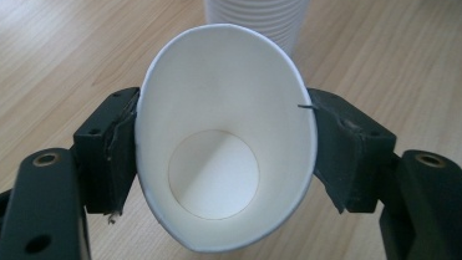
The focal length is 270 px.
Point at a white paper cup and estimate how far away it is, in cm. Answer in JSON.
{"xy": [226, 137], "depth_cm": 16.0}
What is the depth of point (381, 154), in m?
0.073
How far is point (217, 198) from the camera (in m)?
0.139
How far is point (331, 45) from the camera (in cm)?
24.2
